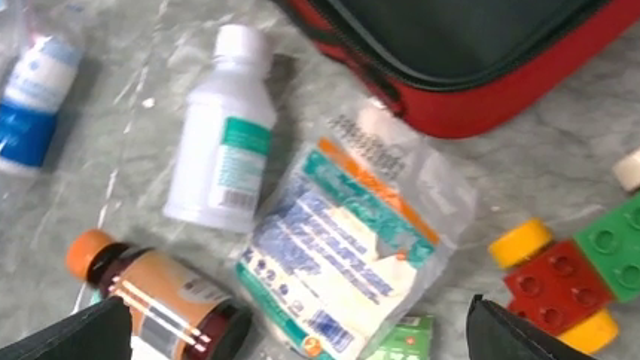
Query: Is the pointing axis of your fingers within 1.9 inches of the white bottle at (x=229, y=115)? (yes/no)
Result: No.
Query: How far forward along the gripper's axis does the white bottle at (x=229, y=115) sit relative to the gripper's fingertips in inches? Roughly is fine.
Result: Approx. 6 inches.
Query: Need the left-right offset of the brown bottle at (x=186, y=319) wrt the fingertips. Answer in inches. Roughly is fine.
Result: Left by 2 inches.
